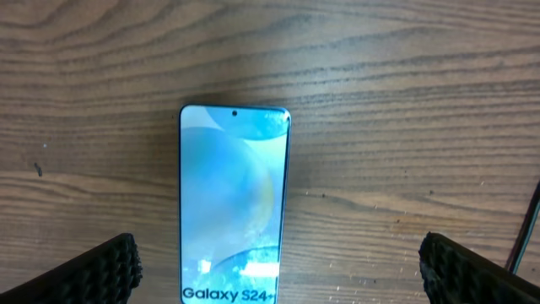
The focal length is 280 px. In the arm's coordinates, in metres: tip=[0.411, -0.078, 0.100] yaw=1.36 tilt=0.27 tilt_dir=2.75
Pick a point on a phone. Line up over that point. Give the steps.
Phone: pixel (234, 203)
Where the gripper would land: (262, 174)
Error right in the picture ≈ -0.020 m
Error up in the picture ≈ -0.022 m
Picture right, in the arm's axes = (cos(yaw), sin(yaw)) = (cos(1.36), sin(1.36)) = (0.209, 0.978)
Picture up, in the arm's axes = (-sin(yaw), cos(yaw)) = (-0.978, 0.209)
Move = error right · picture right + error up · picture up = -0.020 · (0.209, 0.978) + (-0.022) · (-0.978, 0.209) = (0.017, -0.024) m
Goal = tip + move = (0.411, -0.078) + (0.017, -0.024) = (0.428, -0.102) m
Distance to move = √(0.017² + (-0.024)²) = 0.029 m
Lined up to begin with (within 0.02 m)? 0.029 ≥ 0.02, so no
